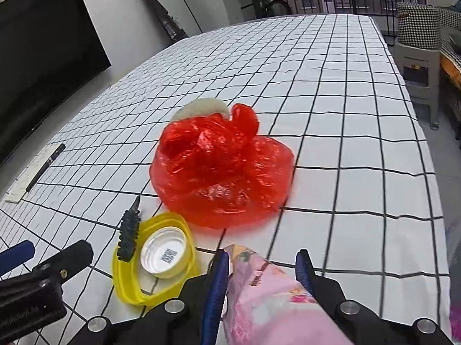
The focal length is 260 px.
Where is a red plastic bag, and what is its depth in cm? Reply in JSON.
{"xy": [218, 173], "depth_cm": 18.0}
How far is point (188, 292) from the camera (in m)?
0.09
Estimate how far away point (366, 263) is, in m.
0.15
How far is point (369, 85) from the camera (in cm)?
30.8
